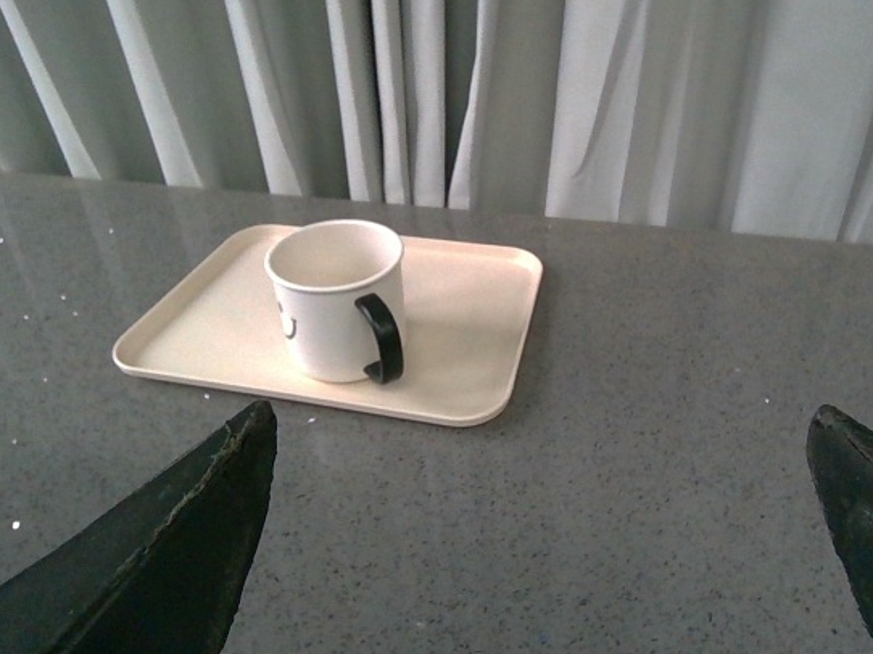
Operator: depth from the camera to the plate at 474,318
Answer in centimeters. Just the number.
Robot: 53.0
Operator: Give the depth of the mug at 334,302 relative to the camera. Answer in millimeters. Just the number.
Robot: 406
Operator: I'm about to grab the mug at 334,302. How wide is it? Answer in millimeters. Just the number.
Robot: 82
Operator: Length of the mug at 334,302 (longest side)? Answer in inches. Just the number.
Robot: 4.7
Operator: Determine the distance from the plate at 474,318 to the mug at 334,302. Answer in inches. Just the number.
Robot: 6.0
